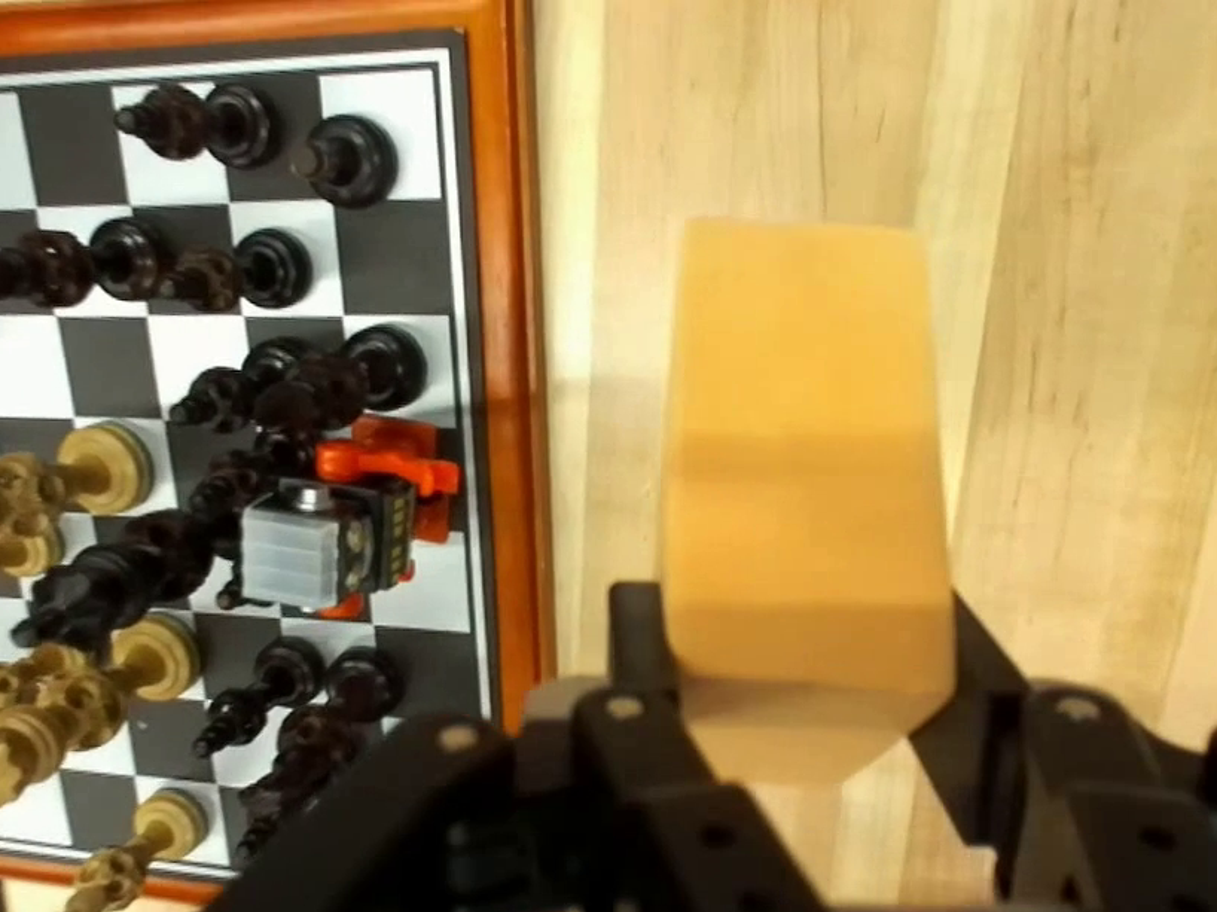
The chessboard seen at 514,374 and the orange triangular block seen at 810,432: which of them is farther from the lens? the chessboard
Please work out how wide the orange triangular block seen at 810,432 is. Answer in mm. approximately 39 millimetres
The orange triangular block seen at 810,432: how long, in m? approximately 0.087 metres
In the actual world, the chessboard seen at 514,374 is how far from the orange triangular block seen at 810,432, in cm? approximately 24.4 centimetres
